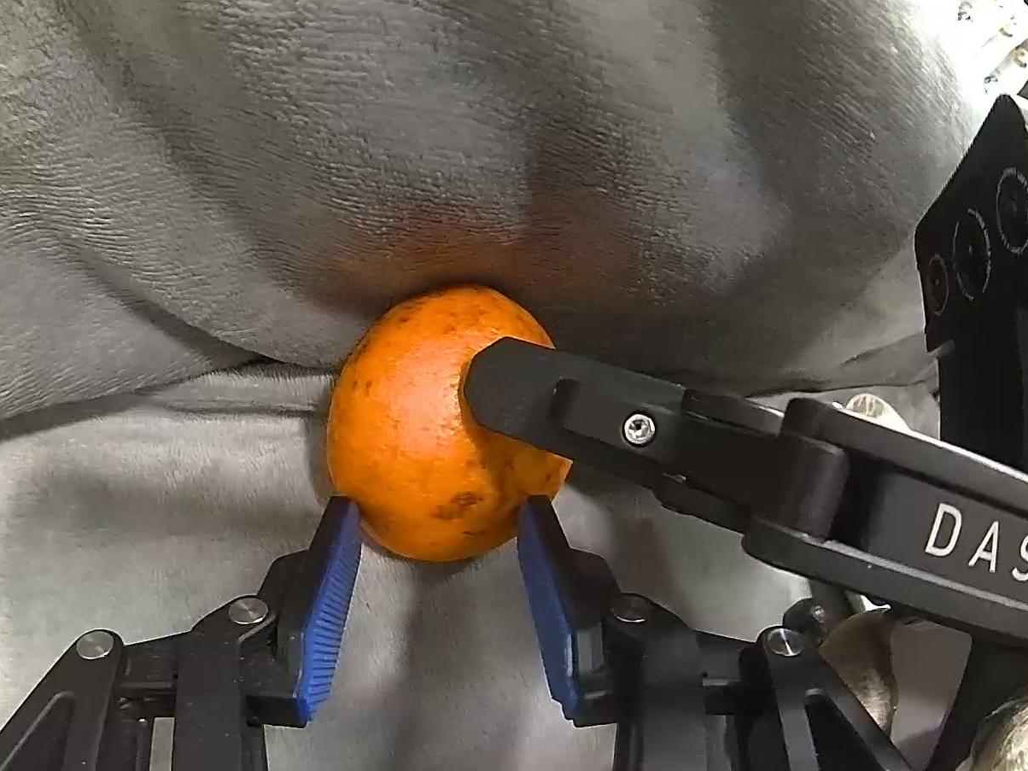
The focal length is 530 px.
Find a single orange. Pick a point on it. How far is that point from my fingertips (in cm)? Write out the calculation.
Where the fingertips would meet: pixel (437, 511), depth ≈ 13.1 cm
Single orange: pixel (429, 421), depth ≈ 10.3 cm
Forward = object depth - fingertip depth = 10.3 - 13.1 = -2.8 cm
Right of the fingertips ≈ -0.1 cm
Down from the fingertips ≈ -2.6 cm
Total distance = √(forward² + right² + down²) = √((-2.8)² + (-0.1)² + (-2.6)²) = 3.8 cm
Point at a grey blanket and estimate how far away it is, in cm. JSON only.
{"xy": [278, 106], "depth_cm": 7.3}
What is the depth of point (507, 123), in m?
0.082
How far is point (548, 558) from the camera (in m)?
0.091
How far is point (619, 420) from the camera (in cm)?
7.8
